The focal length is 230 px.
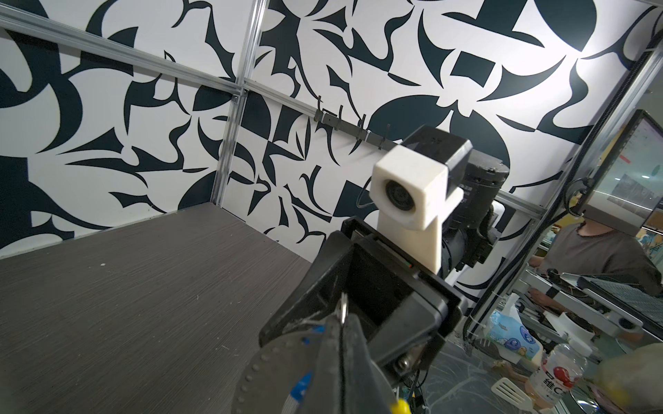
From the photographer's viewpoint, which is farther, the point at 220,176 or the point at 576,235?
the point at 576,235

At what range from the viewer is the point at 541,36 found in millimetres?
575

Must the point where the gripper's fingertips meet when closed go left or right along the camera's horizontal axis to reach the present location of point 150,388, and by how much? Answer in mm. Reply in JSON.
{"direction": "left", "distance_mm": 296}

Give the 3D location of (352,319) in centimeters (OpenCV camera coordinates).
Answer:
(0.5, 4.3, 8.7)

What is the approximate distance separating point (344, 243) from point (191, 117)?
77.6 centimetres

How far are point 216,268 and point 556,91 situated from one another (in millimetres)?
983

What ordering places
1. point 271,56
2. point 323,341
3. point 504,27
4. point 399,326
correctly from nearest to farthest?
point 323,341 < point 399,326 < point 504,27 < point 271,56

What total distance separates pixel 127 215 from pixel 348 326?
2.745ft

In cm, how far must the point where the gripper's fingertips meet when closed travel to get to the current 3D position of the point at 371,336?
3.9

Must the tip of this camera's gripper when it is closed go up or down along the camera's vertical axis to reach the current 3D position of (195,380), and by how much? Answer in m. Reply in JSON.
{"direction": "down", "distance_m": 0.239}

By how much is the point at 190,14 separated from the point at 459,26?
0.712 m

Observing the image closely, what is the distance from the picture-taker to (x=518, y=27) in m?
0.585

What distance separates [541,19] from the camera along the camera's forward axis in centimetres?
56.9

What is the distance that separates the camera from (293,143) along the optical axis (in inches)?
32.47

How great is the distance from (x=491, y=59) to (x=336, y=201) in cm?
58.1

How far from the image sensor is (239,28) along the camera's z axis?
2.452ft

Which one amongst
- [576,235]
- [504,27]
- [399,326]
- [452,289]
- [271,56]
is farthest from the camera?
[576,235]

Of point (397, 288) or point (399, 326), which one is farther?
point (397, 288)

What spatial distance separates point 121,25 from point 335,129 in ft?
1.760

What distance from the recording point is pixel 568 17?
55.4cm

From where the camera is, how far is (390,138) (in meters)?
0.723

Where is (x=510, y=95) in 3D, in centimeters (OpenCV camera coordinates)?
(45.3, -25.5, 61.6)

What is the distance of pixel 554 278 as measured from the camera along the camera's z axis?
0.636 m

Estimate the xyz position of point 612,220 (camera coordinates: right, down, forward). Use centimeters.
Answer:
(61.1, 4.9, 51.8)

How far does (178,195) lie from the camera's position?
2.589 ft

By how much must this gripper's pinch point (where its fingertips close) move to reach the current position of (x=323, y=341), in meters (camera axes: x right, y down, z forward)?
(-0.005, -0.006, -0.017)
